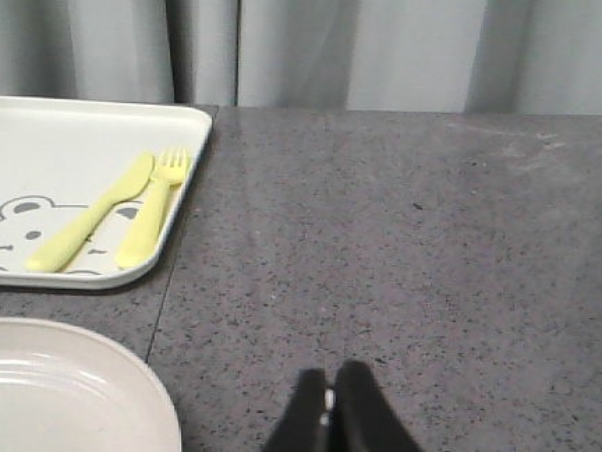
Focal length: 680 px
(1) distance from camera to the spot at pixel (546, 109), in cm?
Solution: 71.4 cm
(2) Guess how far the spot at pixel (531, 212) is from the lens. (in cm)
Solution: 51.2 cm
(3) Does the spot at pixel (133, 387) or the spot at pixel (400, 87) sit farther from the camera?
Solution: The spot at pixel (400, 87)
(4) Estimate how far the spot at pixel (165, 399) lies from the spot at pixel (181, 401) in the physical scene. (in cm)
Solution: 3.9 cm
